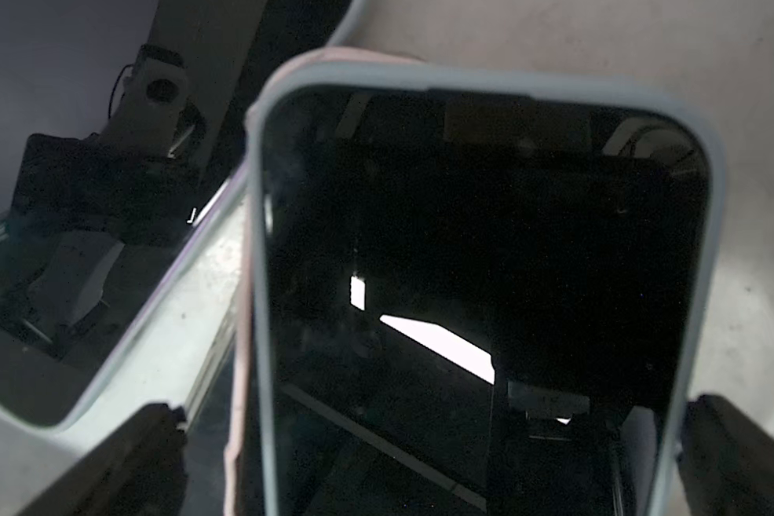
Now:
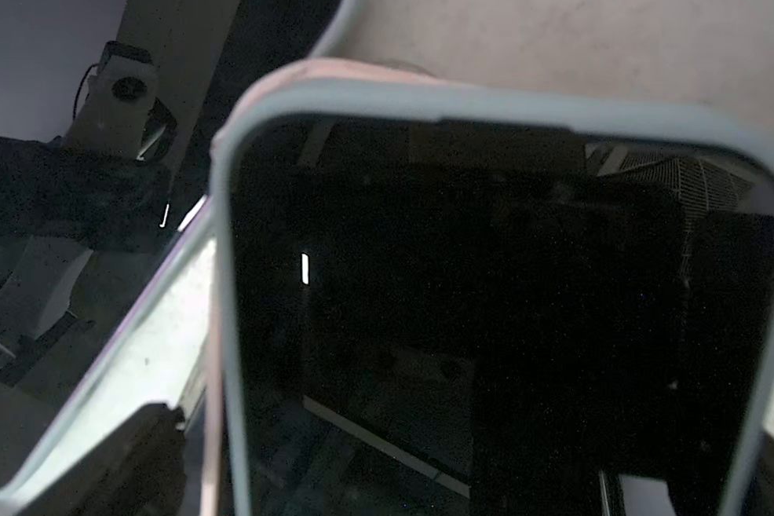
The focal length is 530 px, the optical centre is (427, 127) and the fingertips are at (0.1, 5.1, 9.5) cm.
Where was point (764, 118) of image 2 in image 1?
[718, 103]
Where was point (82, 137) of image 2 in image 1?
[116, 135]
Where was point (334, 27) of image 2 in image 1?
[346, 22]
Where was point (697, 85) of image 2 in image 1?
[659, 74]
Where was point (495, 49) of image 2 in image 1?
[484, 42]
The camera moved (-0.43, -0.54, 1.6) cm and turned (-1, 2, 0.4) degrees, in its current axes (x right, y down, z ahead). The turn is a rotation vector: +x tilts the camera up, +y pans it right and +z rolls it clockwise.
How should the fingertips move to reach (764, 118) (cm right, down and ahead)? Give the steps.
In image 1: (718, 103)
Lens distortion: small
Without the rotation = (718, 103) rotated by (1, -2, -0.4) degrees = (694, 92)
Parallax in x = 694 - 764 = -70 px
Pixels from centre = 694 - 427 = 267 px
Depth = (focal length · move right - pixels from centre · move ahead) / parallax = (530 · (-0.43) - 267 · 1.6) / (-70) = (-227.9 - 427.2) / (-70) = -655.1 / (-70) = 9.4 cm
Right of the camera = (x - centre x) · depth / focal length = (764 - 427) · 9.4 / 530 = 6.0 cm
Down from the camera = (y - centre y) · depth / focal length = (118 - 127) · 9.4 / 530 = -0.2 cm
Offset = (right, down, depth) - fingertips = (6.0, -0.2, 9.4) - (0.1, 5.1, 9.5) = (5.9, -5.3, -0.1) cm
Would the fingertips close on that exact spot? no
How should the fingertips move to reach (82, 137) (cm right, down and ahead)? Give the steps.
In image 1: (116, 135)
Lens distortion: small
Without the rotation = (116, 135) rotated by (1, -2, -0.4) degrees = (91, 128)
Parallax in x = 91 - 82 = 9 px, too small to triangulate
Depth ≈ 10.0 cm
Right of the camera = (x - centre x) · depth / focal length = (82 - 427) · 10.0 / 530 = -6.5 cm
Down from the camera = (y - centre y) · depth / focal length = (137 - 127) · 10.0 / 530 = 0.2 cm
Offset = (right, down, depth) - fingertips = (-6.5, 0.2, 10.0) - (0.1, 5.1, 9.5) = (-6.6, -4.9, 0.5) cm
Would the fingertips close on that exact spot? no
